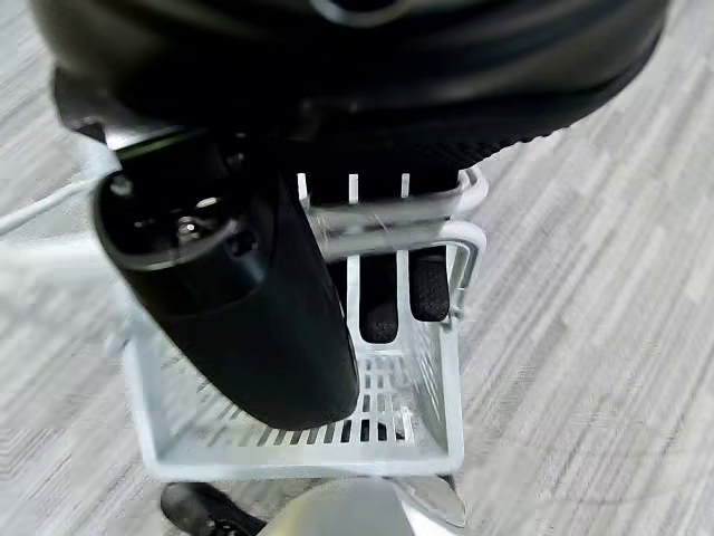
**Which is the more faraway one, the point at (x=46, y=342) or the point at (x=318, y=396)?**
point at (x=46, y=342)

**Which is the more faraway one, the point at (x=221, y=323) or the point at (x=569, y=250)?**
point at (x=569, y=250)

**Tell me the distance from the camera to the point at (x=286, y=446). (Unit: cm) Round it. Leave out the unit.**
29

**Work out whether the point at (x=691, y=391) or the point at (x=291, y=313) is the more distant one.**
point at (x=691, y=391)

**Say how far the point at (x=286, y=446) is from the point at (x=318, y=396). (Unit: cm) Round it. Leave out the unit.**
24

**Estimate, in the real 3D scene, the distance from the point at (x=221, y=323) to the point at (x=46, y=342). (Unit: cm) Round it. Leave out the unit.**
77

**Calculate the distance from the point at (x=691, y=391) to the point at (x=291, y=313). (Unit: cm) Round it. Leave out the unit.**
90

